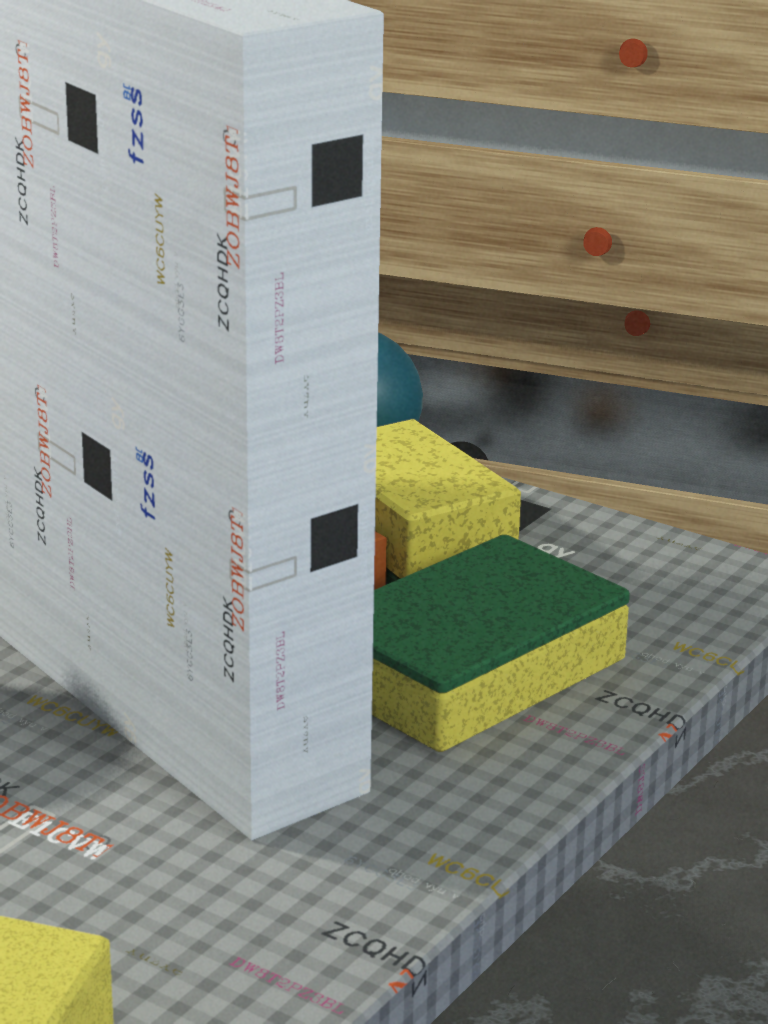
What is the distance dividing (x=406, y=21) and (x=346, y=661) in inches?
60.00

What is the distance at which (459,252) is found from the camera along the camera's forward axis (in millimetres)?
2158

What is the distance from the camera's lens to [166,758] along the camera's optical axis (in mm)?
800

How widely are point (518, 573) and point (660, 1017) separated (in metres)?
0.888

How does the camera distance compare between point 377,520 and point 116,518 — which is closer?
point 116,518

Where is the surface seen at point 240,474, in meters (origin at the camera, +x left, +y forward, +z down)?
(0.046, 0.706, -0.012)

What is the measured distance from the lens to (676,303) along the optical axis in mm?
2105

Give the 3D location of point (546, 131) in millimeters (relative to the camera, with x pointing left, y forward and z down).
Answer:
(-179, 2417, -420)

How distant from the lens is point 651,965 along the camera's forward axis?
1734 mm

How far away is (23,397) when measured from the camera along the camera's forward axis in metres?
0.818

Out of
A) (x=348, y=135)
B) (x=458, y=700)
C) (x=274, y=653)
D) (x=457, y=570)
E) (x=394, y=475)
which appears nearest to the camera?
(x=348, y=135)

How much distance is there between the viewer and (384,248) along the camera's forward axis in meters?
2.183

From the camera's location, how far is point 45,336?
79.0cm

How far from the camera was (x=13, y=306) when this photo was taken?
0.805 meters

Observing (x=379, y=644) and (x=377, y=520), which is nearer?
(x=379, y=644)

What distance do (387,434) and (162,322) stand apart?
0.906 ft

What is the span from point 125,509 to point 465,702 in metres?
0.147
